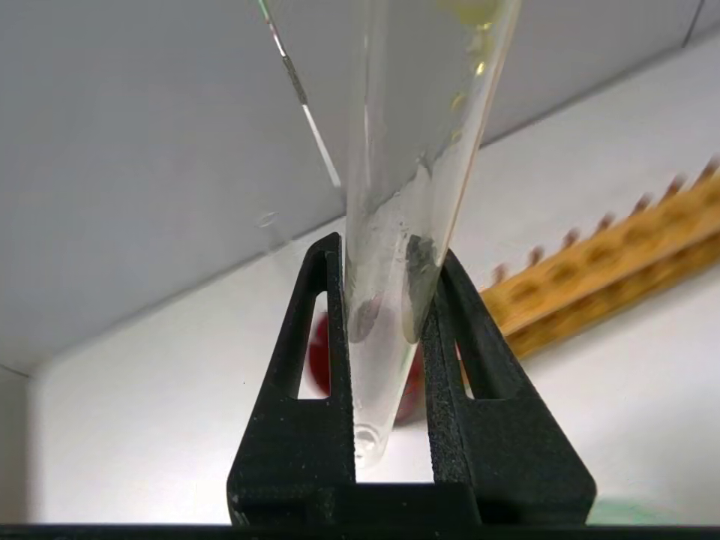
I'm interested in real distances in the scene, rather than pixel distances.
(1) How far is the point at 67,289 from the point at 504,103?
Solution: ~18.5 inches
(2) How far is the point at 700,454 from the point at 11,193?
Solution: ~21.3 inches
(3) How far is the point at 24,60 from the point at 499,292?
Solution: ~13.7 inches
